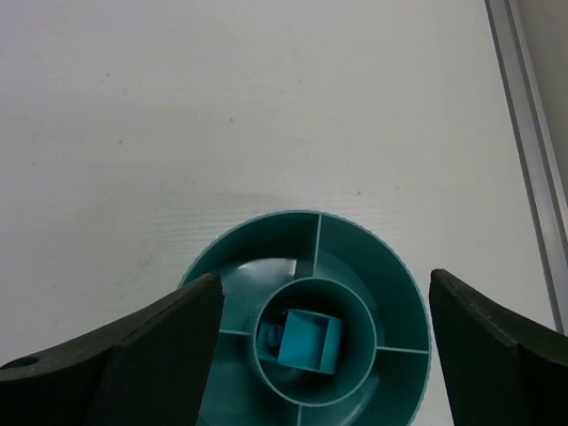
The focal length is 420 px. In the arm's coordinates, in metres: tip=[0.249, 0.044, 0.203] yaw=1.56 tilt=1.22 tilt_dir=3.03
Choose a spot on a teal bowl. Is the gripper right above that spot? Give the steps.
Teal bowl: at (315, 389)
Spot straight below the gripper: (286, 316)
Gap right in the picture ≈ 0.018 m
Gap up in the picture ≈ -0.040 m
Picture right, in the arm's axes = (cos(yaw), sin(yaw)) = (cos(1.56), sin(1.56)) = (0.011, 1.000)
Picture up, in the arm's axes = (-sin(yaw), cos(yaw)) = (-1.000, 0.011)
Move = gap right × picture right + gap up × picture up = 0.018 × (0.011, 1.000) + (-0.040) × (-1.000, 0.011) = (0.040, 0.018) m
Target = tip + move = (0.249, 0.044) + (0.040, 0.018) = (0.289, 0.062) m
Length of the move = √(0.040² + 0.018²) = 0.044 m
Lined up (within 0.02 m)? 0.044 ≥ 0.02, so no
